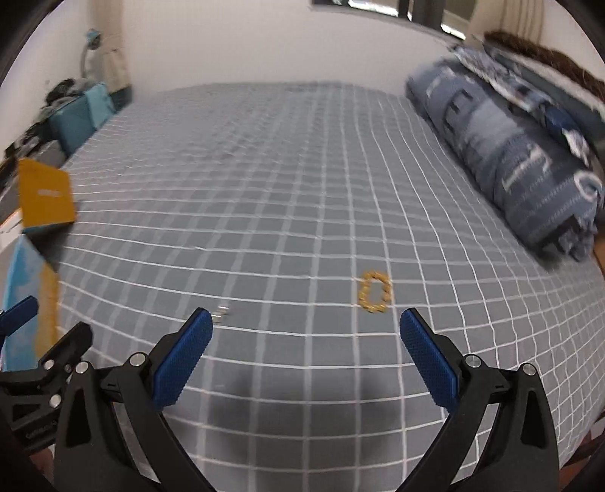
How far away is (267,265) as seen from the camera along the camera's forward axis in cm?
29.4

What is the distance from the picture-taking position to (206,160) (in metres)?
0.480

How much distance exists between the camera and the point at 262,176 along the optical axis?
0.443 m

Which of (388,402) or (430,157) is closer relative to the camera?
(388,402)

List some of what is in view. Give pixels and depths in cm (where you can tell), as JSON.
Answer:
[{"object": "gold bracelet", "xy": [374, 292]}, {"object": "folded blue quilt", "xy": [511, 159]}, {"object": "grey checked bedspread", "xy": [284, 182], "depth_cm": 43.5}]

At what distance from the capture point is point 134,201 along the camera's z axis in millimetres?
370

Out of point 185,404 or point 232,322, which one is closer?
point 185,404

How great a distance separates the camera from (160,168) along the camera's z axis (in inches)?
18.05

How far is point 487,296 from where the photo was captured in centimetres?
26.5

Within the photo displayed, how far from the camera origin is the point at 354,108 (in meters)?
0.719

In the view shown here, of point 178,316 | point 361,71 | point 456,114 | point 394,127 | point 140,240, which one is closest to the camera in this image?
point 178,316

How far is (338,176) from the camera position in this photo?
46.6 cm

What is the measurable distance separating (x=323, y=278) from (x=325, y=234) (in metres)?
0.079

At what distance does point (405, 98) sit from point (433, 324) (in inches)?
40.12

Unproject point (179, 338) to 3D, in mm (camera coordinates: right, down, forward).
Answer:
(-53, 37, 78)

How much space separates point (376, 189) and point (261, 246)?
0.263 meters

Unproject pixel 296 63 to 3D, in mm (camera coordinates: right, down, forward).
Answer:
(-54, -791, 777)

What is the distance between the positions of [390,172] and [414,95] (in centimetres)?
62.5
